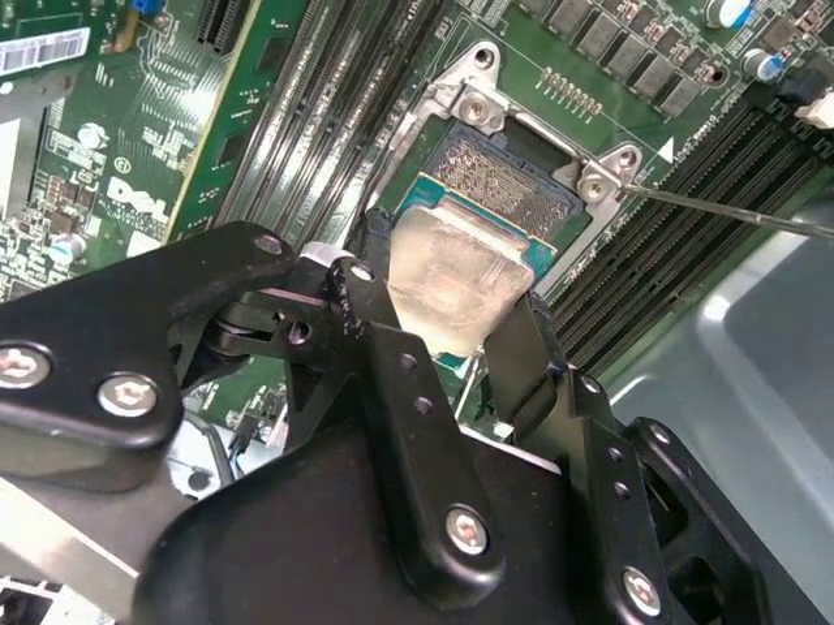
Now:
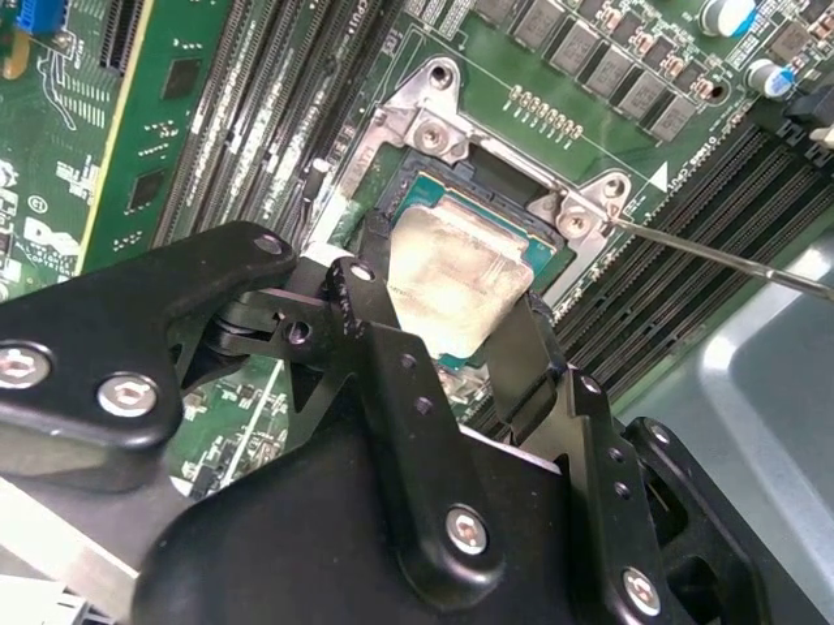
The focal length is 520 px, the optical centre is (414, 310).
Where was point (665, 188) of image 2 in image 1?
[671, 159]
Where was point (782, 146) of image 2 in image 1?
[771, 123]
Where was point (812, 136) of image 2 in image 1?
[797, 113]
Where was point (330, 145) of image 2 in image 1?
[385, 115]
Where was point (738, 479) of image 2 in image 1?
[730, 412]
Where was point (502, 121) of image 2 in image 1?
[534, 98]
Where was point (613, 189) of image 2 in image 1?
[626, 160]
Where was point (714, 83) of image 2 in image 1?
[715, 69]
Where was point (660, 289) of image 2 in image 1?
[664, 251]
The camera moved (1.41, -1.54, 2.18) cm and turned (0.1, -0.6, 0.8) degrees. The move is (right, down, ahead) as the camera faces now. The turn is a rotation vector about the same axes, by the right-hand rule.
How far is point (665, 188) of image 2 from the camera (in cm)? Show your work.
Match in image 1: (671, 159)
Lens distortion: small
Without the rotation = (671, 159) rotated by (-0.1, 0.6, -0.8) degrees = (676, 156)
Parallax in y = 156 − 188 = -32 px
Pixels from centre = 156 − 310 = -154 px
Depth = (focal length × move down − pixels from centre × move ahead) / parallax = (520 × (-1.54) − (-154) × 2.18) / (-32) = (-800.8 − (-335.72)) / (-32) = -465.08 / (-32) = 14.5 cm
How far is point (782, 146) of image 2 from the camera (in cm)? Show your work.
Match in image 1: (771, 123)
Lens distortion: small
Without the rotation = (771, 123) rotated by (-0.1, 0.6, -0.8) degrees = (776, 118)
Parallax in y = 118 − 146 = -28 px
Pixels from centre = 118 − 310 = -192 px
Depth = (focal length × move down − pixels from centre × move ahead) / parallax = (520 × (-1.54) − (-192) × 2.18) / (-28) = (-800.8 − (-418.56)) / (-28) = -382.24 / (-28) = 13.7 cm
